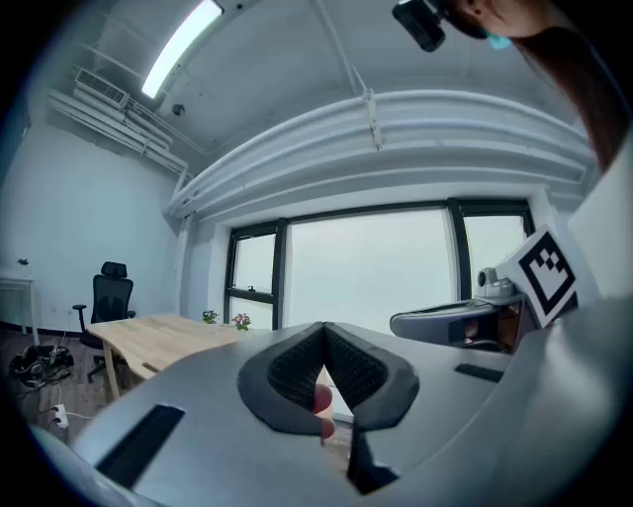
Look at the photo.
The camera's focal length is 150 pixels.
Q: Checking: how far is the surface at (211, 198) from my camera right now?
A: approx. 149.4 cm
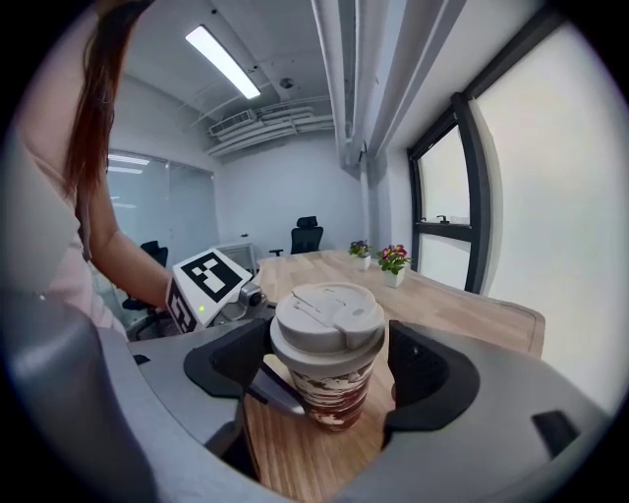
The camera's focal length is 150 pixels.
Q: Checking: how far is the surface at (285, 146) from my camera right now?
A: approx. 258.6 cm
